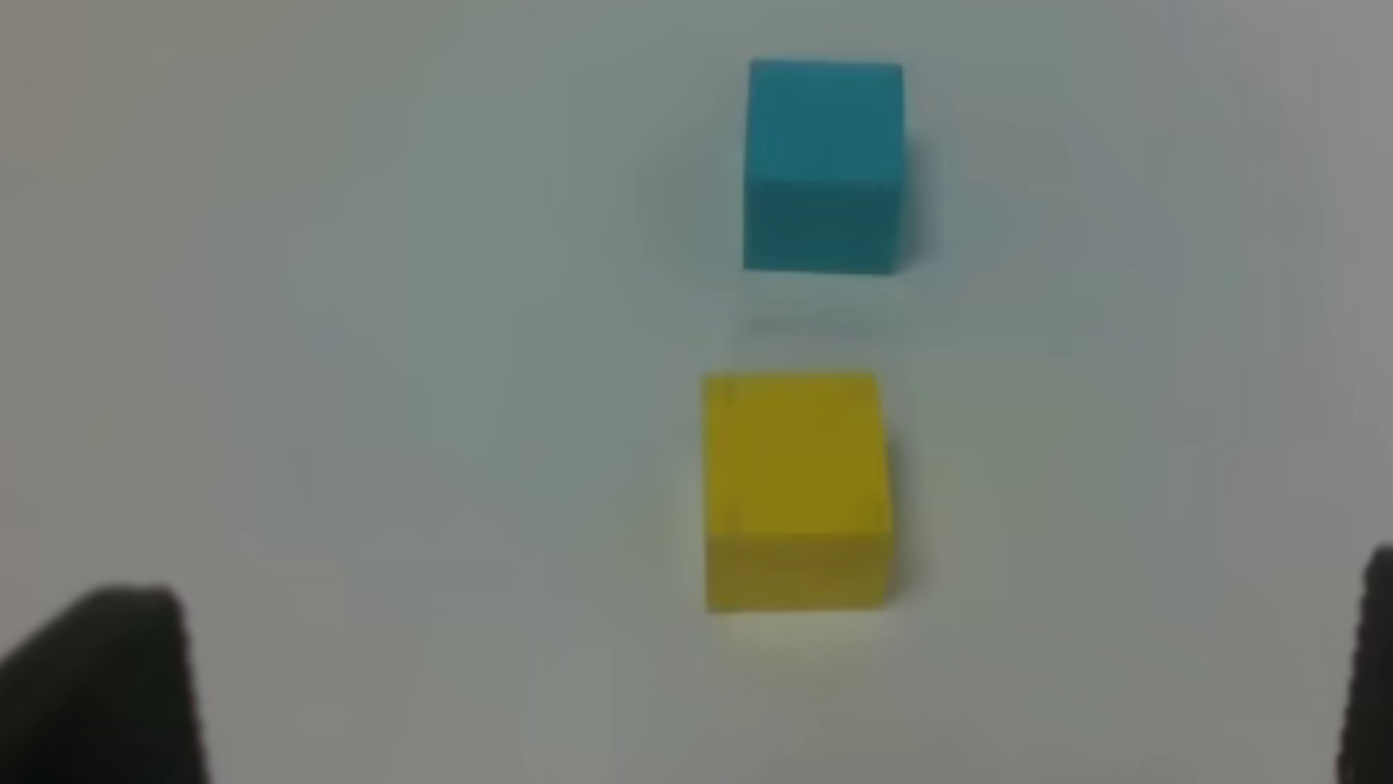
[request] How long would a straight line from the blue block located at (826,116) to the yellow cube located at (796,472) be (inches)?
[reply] 4 inches
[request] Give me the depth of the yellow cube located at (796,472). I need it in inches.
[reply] 14 inches
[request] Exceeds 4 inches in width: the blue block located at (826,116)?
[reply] nope
